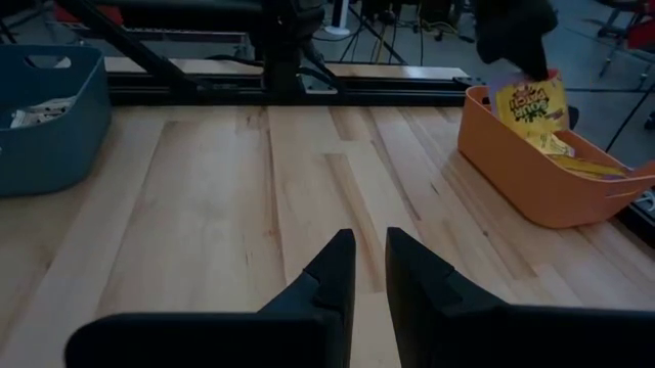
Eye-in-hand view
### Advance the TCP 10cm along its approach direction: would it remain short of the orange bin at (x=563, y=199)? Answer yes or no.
Yes.

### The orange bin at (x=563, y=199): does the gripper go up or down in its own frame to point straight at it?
Down.

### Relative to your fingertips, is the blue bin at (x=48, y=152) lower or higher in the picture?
Higher.

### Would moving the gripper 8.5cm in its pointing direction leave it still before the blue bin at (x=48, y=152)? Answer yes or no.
Yes.

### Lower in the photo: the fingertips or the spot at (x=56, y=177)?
The fingertips.

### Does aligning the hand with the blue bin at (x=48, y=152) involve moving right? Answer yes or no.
No.

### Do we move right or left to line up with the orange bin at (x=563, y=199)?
Right.

